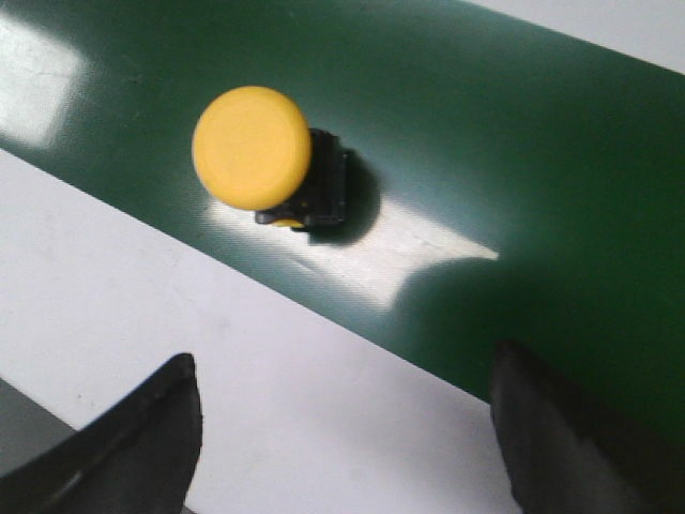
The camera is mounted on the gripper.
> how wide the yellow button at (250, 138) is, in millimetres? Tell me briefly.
A grasp on the yellow button at (250, 138) requires a jaw opening of about 36 millimetres.
